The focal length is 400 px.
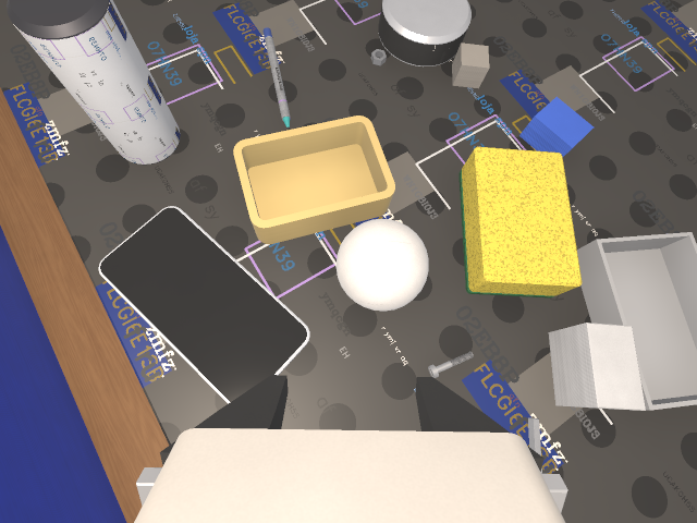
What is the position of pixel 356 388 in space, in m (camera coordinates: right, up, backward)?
(0.006, -0.093, -0.296)

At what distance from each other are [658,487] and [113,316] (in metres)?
0.417

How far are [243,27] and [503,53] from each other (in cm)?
26.2

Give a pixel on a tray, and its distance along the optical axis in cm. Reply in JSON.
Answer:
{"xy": [314, 178], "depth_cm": 34.4}

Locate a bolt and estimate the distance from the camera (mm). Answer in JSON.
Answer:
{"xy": [449, 364], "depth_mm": 299}

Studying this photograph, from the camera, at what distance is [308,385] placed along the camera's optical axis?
294mm

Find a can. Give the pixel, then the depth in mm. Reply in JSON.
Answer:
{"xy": [101, 72], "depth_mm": 244}

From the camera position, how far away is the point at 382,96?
380 millimetres

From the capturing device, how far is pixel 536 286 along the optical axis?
0.969ft

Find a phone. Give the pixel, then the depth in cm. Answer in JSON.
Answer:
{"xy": [205, 303], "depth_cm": 29.9}

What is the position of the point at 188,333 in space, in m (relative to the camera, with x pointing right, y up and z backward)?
(-0.116, -0.052, -0.291)

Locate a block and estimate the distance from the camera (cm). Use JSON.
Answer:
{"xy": [596, 367], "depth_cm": 26.4}

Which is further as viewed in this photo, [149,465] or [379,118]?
[149,465]

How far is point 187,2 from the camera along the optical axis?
0.398m

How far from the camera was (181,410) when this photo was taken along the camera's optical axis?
283mm

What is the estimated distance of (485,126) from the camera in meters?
0.378

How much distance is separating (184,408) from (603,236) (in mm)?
367

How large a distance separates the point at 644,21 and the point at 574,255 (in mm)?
331

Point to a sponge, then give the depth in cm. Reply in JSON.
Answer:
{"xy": [517, 224], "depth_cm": 30.3}

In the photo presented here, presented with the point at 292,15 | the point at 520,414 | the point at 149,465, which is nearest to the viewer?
the point at 520,414

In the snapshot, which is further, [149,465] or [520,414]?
[149,465]

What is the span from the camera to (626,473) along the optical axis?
11.48 inches

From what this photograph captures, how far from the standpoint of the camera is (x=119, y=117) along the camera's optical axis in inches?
10.98
